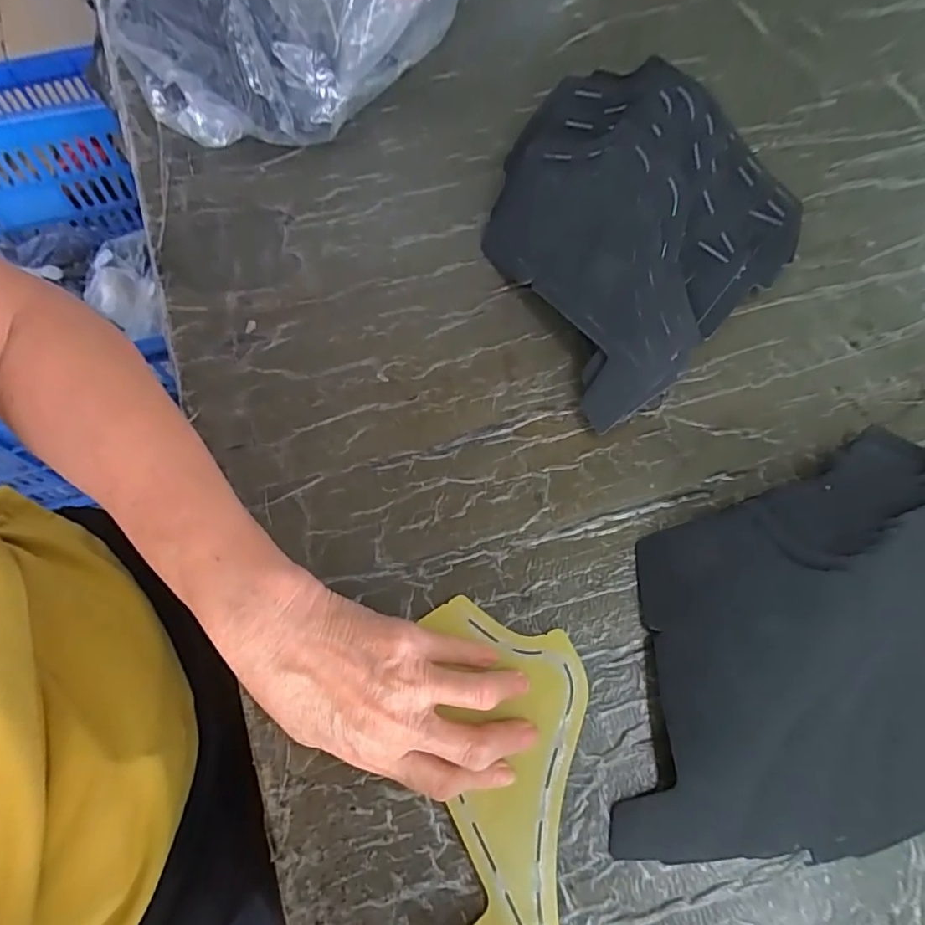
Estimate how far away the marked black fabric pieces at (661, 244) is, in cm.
37.2
